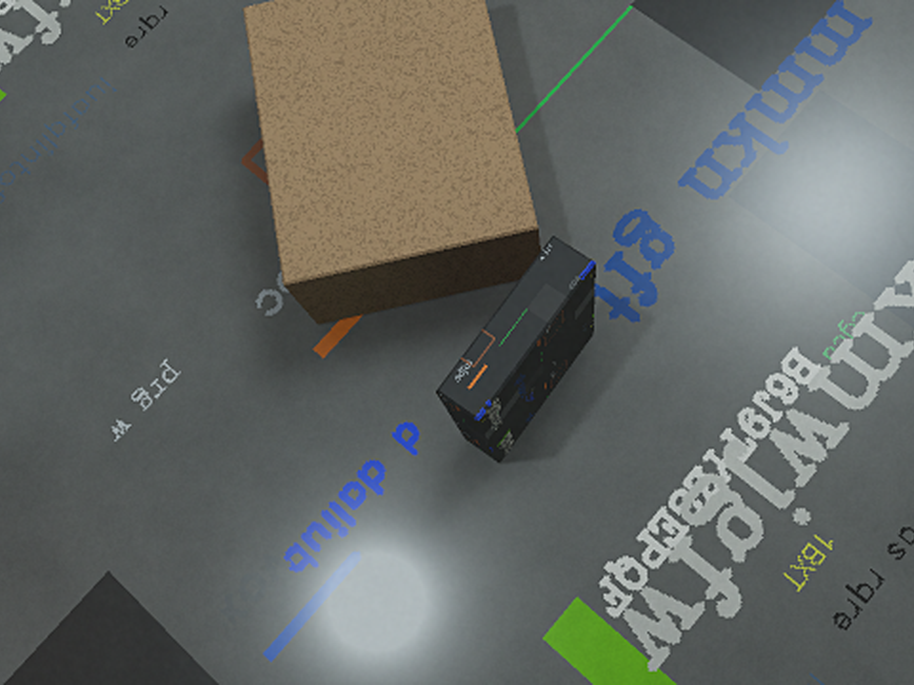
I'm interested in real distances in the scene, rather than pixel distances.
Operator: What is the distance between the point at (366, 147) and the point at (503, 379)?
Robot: about 10.2 cm
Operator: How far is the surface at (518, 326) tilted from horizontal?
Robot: about 0 degrees
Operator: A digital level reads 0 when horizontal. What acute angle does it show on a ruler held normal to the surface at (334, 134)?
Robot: about 90 degrees
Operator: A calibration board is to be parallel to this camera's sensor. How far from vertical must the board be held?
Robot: about 72 degrees
